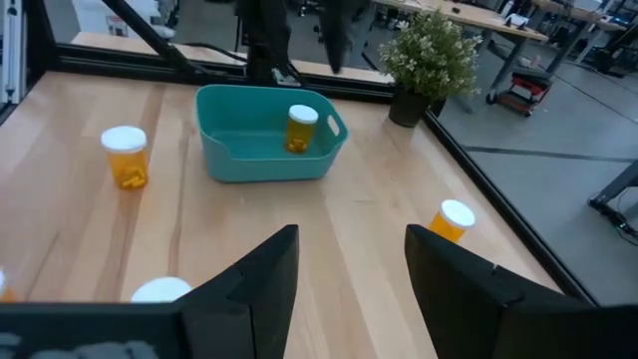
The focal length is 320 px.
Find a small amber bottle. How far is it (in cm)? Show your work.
Pixel: (302, 114)
Endpoints: (287, 127), (313, 131)
Apparent size = √((313 − 287)² + (131 − 127)²) = 26 px
Physical size ≈ 4.1 cm
Distance from the camera = focal length × physical size / apparent size = 320 × 4.1 / 26 = 50.5 cm
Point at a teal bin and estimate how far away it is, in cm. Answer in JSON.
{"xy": [242, 111], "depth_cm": 50.2}
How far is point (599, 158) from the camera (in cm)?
286.6
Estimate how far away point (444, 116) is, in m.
2.776
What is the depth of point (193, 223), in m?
0.378
